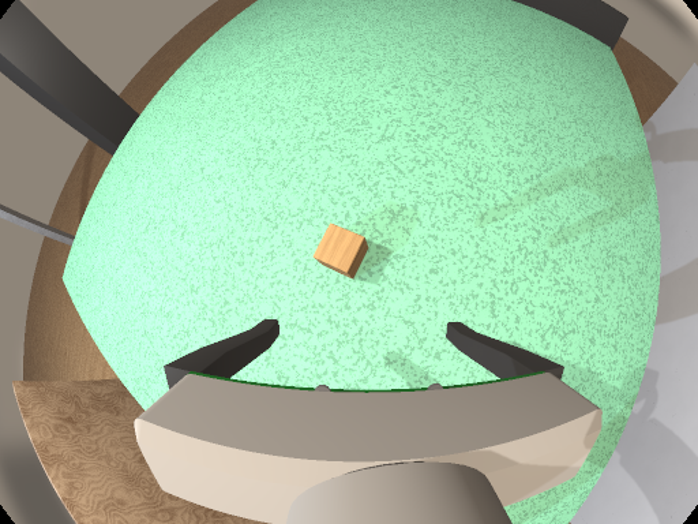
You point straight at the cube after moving sixteen millimetres left and forty-five millimetres up.
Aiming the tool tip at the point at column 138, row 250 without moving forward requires three hundred forty-four millimetres left and forty-six millimetres up.
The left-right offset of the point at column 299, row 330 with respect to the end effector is fifty-nine millimetres left.
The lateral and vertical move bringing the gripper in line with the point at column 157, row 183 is three hundred thirty-five millimetres left and one hundred fifty-seven millimetres up.
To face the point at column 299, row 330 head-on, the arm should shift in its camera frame down.
